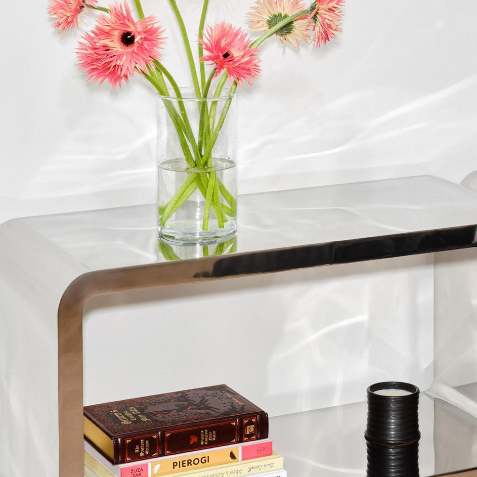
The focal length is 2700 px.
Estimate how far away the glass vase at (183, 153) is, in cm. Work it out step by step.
Edge pixels: (189, 89), (189, 245)
Physical size ≈ 22.7 cm
Size in pixels = 245 - 89 = 156 px
Depth = focal length × physical size / size in pixels = 2700 × 22.7 / 156 = 392.9 cm
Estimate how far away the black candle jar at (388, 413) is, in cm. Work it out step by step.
Edge pixels: (392, 381), (392, 445)
Physical size ≈ 9.8 cm
Size in pixels = 445 - 381 = 64 px
Depth = focal length × physical size / size in pixels = 2700 × 9.8 / 64 = 413.4 cm
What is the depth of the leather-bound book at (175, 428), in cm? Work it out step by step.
Edge pixels: (85, 439), (262, 410)
Physical size ≈ 26.3 cm
Size in pixels = √((262 - 85)² + (439 - 410)²) = 179 px
Depth = focal length × physical size / size in pixels = 2700 × 26.3 / 179 = 396.7 cm
